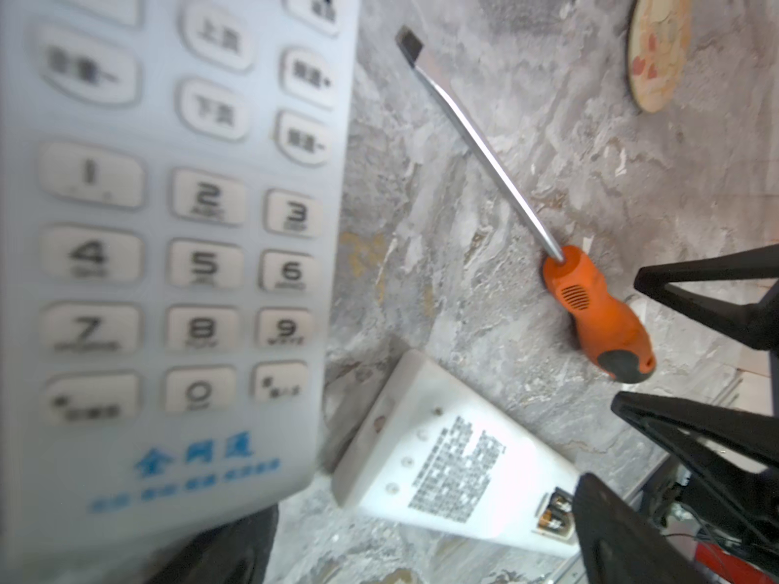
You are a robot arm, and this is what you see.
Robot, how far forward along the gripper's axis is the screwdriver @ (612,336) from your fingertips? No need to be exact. 8 centimetres
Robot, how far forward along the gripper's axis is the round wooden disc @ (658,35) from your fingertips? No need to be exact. 13 centimetres
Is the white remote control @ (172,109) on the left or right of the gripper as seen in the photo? left
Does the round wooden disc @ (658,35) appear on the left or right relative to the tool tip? right
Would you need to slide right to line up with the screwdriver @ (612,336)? yes
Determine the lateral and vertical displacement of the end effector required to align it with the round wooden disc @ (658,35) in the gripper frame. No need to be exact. right by 12 centimetres / up by 12 centimetres
